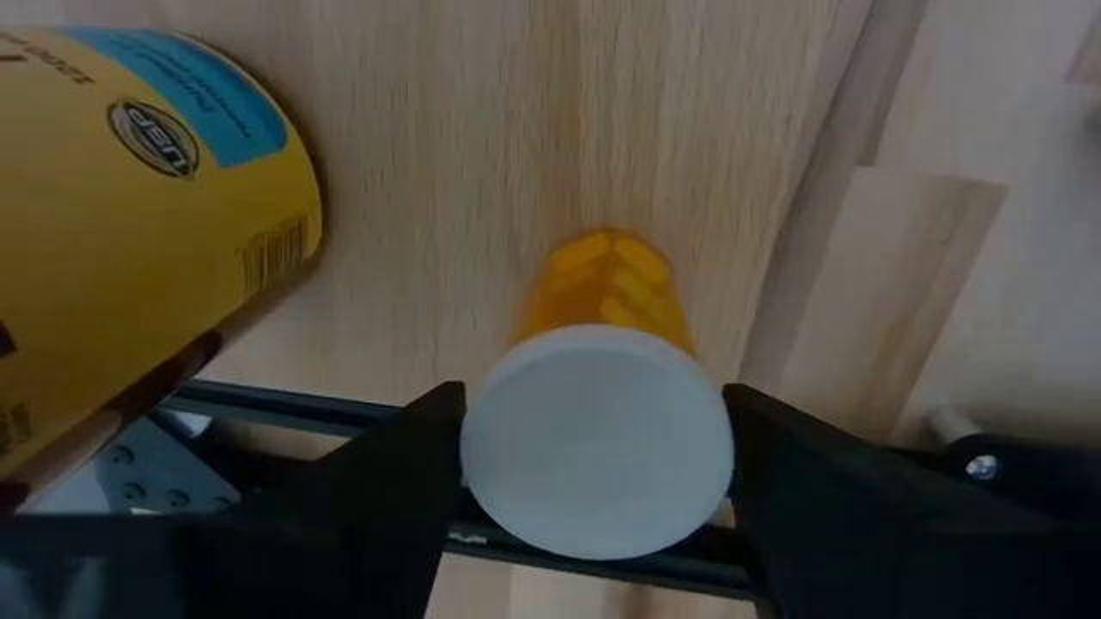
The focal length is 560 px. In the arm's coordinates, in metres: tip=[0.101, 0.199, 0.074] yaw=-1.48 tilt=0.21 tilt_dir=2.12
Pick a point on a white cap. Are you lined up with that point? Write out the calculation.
White cap: at (597, 439)
Spot straight below the gripper: (605, 411)
Offset right in the picture ~ 0.001 m
Offset up in the picture ~ 0.009 m (measured parallel to the ground, though from here the point appears below the landing spot)
Picture right, in the arm's axes = (cos(yaw), sin(yaw)) = (cos(-1.48), sin(-1.48)) = (0.091, -0.996)
Picture up, in the arm's axes = (-sin(yaw), cos(yaw)) = (0.996, 0.091)
Move = offset right * picture right + offset up * picture up = 0.001 * (0.091, -0.996) + 0.009 * (0.996, 0.091) = (0.009, 0.000) m
New position = tip + move = (0.101, 0.199) + (0.009, 0.000) = (0.110, 0.199) m
Length of the move = sqrt(0.009**2 + 0.000**2) = 0.009 m
Lined up (within 0.02 m)? 0.009 < 0.02, so yes
